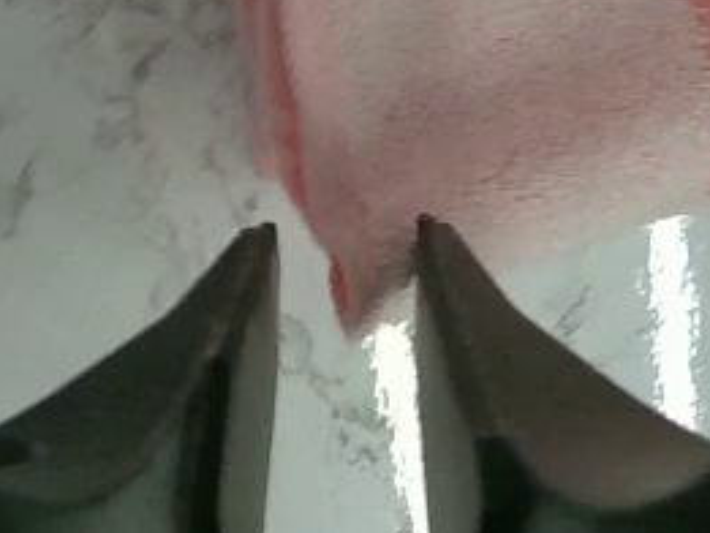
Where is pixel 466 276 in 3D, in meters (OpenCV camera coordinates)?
(0.013, 0.001, 0.124)

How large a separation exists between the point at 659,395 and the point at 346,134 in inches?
5.30

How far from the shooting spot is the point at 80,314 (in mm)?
190

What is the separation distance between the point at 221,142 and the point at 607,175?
0.07 m

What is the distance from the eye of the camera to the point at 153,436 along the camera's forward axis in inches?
3.19

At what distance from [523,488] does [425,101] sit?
101mm

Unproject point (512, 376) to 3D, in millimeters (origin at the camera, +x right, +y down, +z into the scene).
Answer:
(14, 9, 95)

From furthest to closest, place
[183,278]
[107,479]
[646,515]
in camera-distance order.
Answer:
1. [183,278]
2. [107,479]
3. [646,515]

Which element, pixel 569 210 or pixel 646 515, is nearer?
pixel 646 515

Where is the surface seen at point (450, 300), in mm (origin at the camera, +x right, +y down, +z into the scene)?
(10, 3, 117)

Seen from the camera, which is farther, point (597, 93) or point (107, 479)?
point (597, 93)

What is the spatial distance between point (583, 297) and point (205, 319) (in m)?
0.14

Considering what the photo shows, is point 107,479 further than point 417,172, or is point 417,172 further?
point 417,172

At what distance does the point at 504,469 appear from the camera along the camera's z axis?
75mm

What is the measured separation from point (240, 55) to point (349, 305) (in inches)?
1.81

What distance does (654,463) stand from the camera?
2.94 inches

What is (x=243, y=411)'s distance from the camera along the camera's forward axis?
0.358 feet

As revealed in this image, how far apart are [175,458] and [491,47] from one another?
10.4cm

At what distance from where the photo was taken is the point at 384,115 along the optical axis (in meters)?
0.16

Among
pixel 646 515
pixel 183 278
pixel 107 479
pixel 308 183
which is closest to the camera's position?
pixel 646 515

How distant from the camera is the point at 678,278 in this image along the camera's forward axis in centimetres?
24.3

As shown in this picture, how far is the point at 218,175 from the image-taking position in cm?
18.6

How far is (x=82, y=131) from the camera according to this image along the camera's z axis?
0.567 ft
